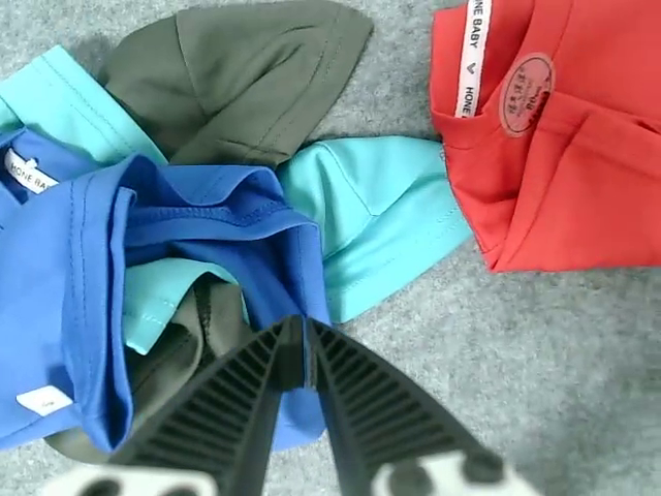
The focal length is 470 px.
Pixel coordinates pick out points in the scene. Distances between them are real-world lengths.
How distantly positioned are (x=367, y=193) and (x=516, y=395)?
0.14 metres

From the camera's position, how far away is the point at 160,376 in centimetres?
16.4

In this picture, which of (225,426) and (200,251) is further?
(200,251)

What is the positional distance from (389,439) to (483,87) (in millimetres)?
164

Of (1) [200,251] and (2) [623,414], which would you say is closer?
(1) [200,251]

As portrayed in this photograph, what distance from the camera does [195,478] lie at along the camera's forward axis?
76 mm

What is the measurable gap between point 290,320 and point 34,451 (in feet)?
0.84

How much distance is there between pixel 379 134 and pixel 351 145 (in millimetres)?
17

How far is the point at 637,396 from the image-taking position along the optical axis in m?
0.25

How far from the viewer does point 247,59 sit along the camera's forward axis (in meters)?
0.22

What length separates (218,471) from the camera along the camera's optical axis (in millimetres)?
81

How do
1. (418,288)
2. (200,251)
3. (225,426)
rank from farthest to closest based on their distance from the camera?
1. (418,288)
2. (200,251)
3. (225,426)

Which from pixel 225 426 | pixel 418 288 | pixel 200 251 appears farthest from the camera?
pixel 418 288

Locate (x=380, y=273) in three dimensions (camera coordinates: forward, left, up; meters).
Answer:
(0.233, -0.029, -0.014)

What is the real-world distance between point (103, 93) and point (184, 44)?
4.2 cm

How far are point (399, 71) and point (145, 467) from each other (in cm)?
20.2

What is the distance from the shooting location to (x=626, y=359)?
0.807ft

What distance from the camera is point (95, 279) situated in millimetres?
152

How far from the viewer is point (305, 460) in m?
0.27

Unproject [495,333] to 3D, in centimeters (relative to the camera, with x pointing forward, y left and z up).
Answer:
(24.5, -9.0, -4.6)

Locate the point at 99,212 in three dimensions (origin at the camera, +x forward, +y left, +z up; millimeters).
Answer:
(154, 72, 11)

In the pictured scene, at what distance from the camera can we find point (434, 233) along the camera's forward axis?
9.02 inches

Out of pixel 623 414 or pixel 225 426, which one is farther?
pixel 623 414
